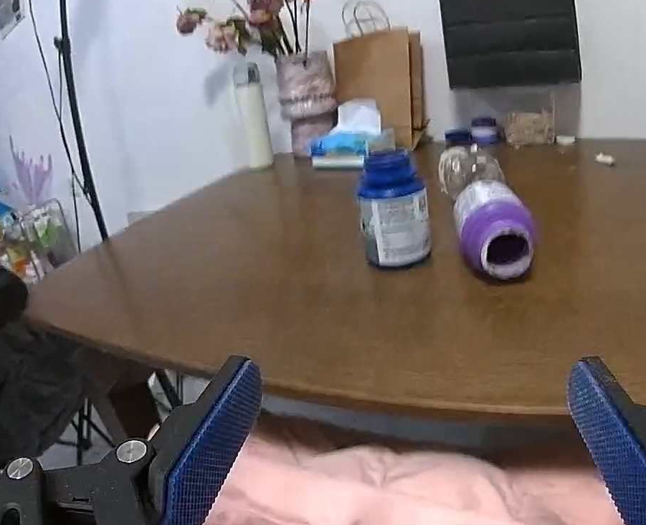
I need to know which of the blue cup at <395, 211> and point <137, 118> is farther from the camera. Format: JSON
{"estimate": "point <137, 118>"}
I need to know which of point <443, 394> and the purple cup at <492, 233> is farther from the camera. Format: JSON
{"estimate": "purple cup at <492, 233>"}
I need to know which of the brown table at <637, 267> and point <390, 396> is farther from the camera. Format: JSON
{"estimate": "brown table at <637, 267>"}
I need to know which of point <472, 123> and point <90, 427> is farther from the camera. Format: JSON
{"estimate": "point <90, 427>"}
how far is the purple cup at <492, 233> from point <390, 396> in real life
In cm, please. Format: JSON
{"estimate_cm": 15}
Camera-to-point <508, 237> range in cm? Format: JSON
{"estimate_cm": 34}
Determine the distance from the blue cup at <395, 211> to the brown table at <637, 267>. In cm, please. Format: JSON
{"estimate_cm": 22}
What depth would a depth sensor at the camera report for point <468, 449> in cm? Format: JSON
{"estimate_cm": 31}
